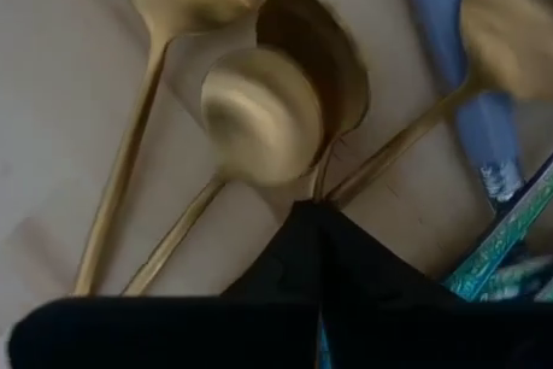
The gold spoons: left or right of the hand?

Left.

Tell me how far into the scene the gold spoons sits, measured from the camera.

9.1 cm.

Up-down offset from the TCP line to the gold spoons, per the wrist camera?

3.3 cm up.

